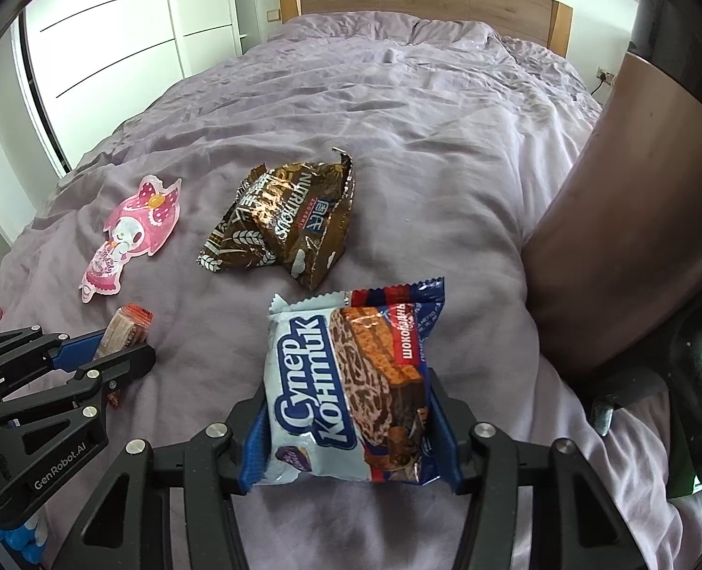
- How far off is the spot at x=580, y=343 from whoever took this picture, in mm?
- Roughly 112 millimetres
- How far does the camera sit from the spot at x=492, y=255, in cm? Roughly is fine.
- Roughly 15 centimetres
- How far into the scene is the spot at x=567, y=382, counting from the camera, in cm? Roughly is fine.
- Roughly 12 centimetres
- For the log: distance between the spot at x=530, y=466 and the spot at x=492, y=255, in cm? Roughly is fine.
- Roughly 12 centimetres
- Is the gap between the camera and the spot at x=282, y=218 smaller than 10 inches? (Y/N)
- Y
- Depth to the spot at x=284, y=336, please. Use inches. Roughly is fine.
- Roughly 4 inches
